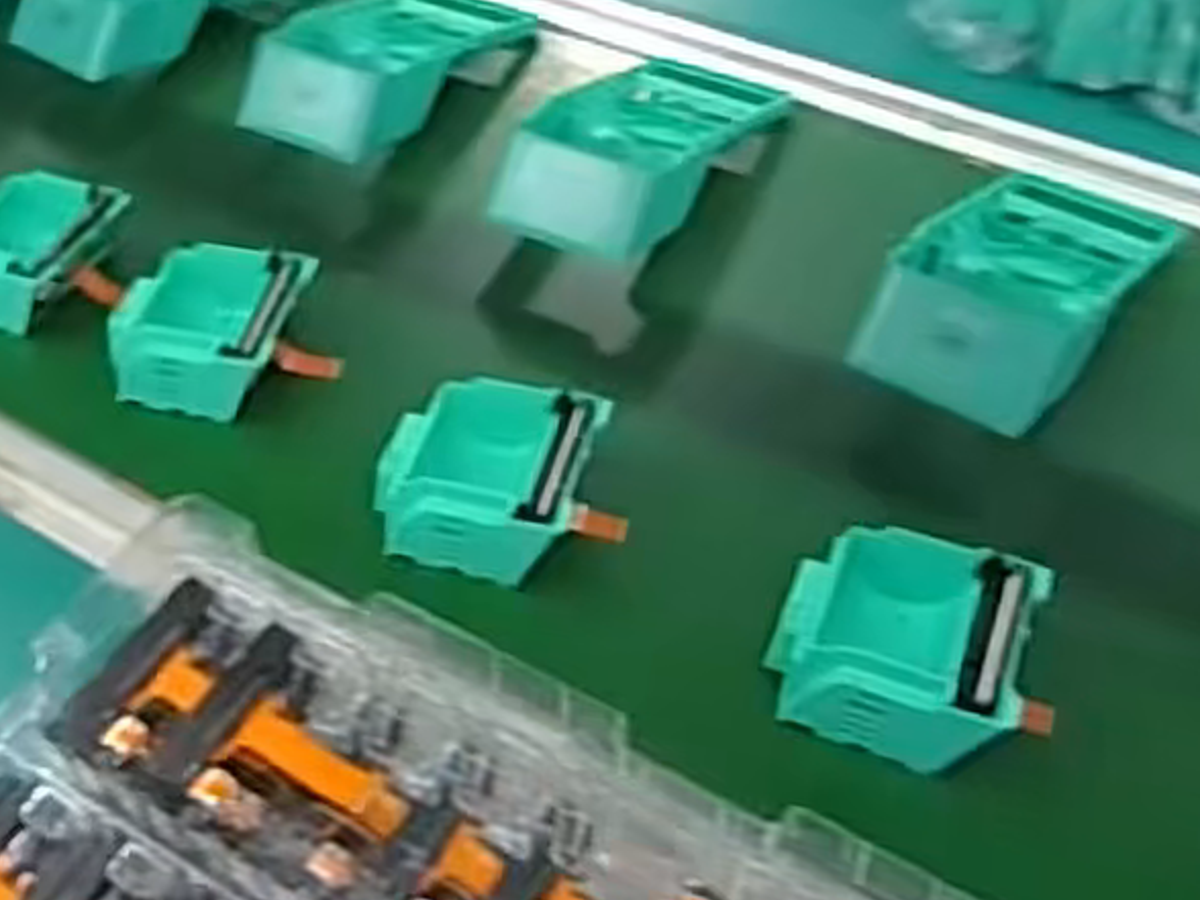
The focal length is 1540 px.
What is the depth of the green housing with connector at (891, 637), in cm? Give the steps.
Edge pixels: (766, 650), (1027, 712)
Actual span ≈ 9.4 cm
Apparent span = √((1027 − 766)² + (712 − 650)²) = 268 px
Depth = focal length × actual span ÷ apparent span = 1540 × 9.4 ÷ 268 = 54.0 cm
